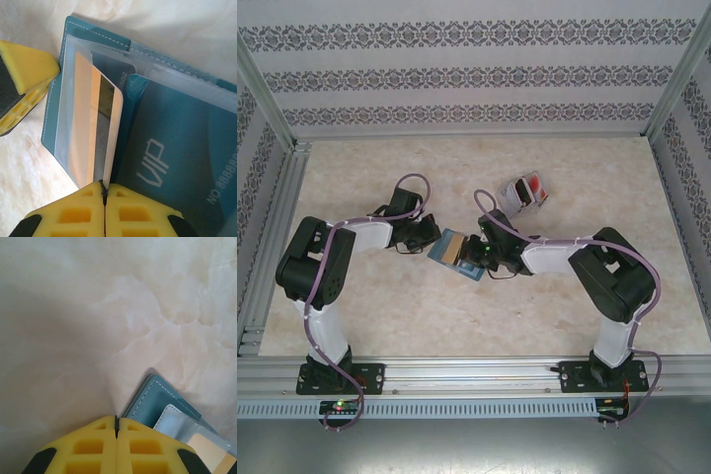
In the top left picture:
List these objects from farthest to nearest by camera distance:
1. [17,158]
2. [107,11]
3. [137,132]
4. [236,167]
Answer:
[17,158] > [107,11] > [137,132] > [236,167]

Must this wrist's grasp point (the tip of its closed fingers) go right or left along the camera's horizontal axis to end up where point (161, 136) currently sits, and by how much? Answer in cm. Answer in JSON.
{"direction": "right", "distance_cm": 2.3}

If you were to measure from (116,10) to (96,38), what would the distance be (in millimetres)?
18

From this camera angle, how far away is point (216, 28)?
76 millimetres

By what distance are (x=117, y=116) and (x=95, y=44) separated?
50mm

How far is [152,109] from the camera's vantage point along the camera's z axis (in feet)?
0.26

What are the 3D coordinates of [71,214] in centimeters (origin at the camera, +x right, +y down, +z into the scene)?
(-1.7, 3.5, 6.9)

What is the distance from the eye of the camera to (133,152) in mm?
88

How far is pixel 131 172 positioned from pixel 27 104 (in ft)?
0.29

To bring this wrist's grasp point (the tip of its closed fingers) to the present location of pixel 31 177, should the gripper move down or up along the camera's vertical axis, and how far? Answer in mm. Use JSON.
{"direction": "down", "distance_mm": 26}

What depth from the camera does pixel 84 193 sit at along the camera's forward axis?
3.09 inches

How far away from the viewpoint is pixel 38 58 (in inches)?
4.88

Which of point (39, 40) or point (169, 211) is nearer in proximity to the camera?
point (169, 211)

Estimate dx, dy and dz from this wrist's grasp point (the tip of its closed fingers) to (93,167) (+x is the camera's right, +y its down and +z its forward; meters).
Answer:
(-0.007, -0.011, 0.006)

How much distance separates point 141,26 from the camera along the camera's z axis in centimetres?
9.5

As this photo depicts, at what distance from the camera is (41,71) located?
123 millimetres

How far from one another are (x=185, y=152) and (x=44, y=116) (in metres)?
0.12

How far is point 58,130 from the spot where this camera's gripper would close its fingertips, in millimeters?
68

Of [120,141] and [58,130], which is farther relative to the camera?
[58,130]

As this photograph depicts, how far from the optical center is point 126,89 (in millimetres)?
88

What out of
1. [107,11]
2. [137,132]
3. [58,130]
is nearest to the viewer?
[137,132]

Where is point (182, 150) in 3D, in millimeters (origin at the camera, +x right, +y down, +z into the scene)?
(24, 12, 74)

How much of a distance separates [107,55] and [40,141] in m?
0.11

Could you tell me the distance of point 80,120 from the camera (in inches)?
4.33

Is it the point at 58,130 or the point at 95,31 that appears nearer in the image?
the point at 95,31

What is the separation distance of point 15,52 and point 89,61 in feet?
0.16

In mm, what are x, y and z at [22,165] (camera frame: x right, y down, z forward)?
(-108, 53, 208)
